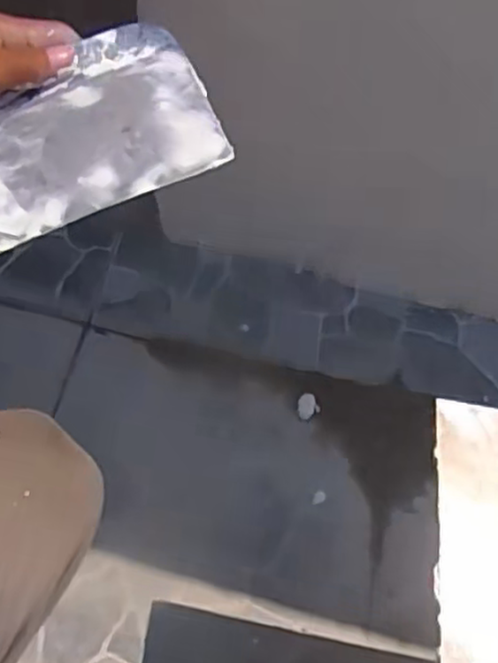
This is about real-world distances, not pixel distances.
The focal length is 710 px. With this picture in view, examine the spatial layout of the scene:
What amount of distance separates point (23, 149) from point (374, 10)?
41.6 centimetres

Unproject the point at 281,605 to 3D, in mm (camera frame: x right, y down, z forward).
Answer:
(31, 284, 778)

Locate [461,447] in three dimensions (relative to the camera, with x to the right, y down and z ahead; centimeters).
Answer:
(13.4, 7.3, 48.5)

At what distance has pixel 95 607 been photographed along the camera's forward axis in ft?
2.429

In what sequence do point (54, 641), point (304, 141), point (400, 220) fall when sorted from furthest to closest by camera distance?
point (400, 220), point (304, 141), point (54, 641)

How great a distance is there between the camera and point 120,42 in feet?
1.254

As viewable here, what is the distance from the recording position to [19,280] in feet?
2.917

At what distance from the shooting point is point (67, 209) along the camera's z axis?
1.207ft

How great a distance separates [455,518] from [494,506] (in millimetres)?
30

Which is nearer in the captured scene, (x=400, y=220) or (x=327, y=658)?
(x=327, y=658)

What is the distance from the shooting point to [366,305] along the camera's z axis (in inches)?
37.19

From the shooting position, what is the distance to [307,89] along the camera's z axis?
28.45 inches

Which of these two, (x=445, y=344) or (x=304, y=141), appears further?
(x=445, y=344)

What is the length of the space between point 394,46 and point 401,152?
0.452ft

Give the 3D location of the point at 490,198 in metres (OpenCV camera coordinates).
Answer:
(0.272, -0.154, 0.839)

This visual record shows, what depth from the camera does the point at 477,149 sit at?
2.614 ft

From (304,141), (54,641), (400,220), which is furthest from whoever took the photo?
(400,220)

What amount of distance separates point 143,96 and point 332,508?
0.572 meters

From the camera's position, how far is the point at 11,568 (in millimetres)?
453

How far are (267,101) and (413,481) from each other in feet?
1.507

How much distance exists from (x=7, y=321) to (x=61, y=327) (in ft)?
0.231

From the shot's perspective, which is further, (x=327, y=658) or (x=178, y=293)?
(x=178, y=293)

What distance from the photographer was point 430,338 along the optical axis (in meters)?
0.938
